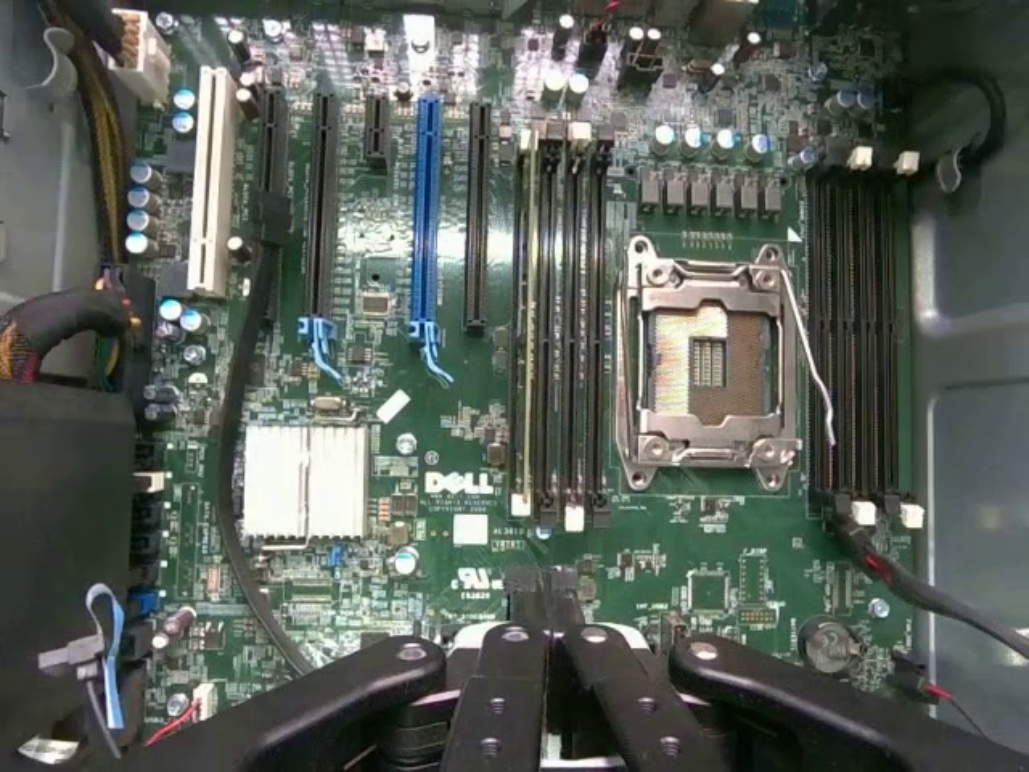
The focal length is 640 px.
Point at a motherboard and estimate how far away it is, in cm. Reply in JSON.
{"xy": [541, 357], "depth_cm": 25.1}
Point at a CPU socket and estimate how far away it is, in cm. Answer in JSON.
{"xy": [705, 330], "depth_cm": 25.8}
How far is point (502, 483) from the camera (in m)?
0.251
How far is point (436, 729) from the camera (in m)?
0.095
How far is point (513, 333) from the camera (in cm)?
25.3
